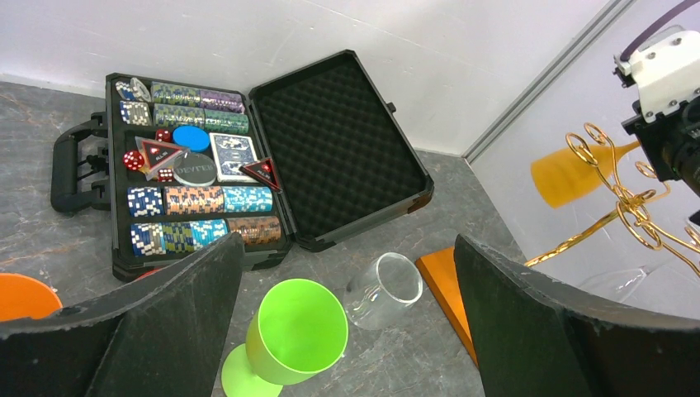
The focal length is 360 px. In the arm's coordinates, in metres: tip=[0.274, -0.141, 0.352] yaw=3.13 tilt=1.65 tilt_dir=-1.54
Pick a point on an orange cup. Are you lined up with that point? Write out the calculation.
Orange cup: pixel (30, 299)
Spot straight below the gripper: below the image
Error right in the image ≈ -0.151 m
Error up in the image ≈ 0.030 m
Image right, in the arm's axes = (cos(yaw), sin(yaw)) = (cos(3.13), sin(3.13)) = (-1.000, 0.012)
Image up, in the arm's axes = (-sin(yaw), cos(yaw)) = (-0.012, -1.000)
Move = error right * image right + error up * image up = -0.151 * (-1.000, 0.012) + 0.030 * (-0.012, -1.000) = (0.151, -0.032) m
Target = tip + move = (0.274, -0.141) + (0.151, -0.032) = (0.425, -0.173) m
Length of the move = sqrt(0.151^2 + (-0.032)^2) = 0.154 m
Lined up (within 0.02 m)? 0.154 >= 0.02, so no
